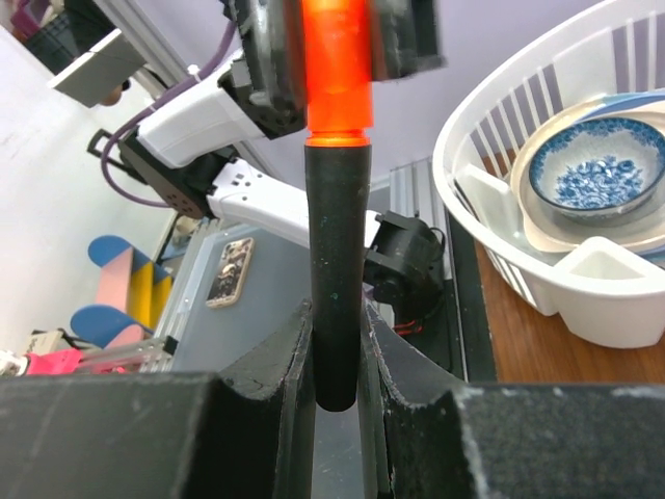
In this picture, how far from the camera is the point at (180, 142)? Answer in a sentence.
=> The depth is 39.4 centimeters.
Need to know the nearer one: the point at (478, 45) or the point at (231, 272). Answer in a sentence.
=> The nearer one is the point at (478, 45).
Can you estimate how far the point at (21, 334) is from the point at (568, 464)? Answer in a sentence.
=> I'd say 243.2 centimeters.
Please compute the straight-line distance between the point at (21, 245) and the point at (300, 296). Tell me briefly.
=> approx 203.8 centimeters
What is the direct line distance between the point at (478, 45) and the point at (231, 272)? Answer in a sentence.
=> The distance is about 56.2 centimeters.
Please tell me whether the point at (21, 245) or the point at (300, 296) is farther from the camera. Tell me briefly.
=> Probably the point at (21, 245).
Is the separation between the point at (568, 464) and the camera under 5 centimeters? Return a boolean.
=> True
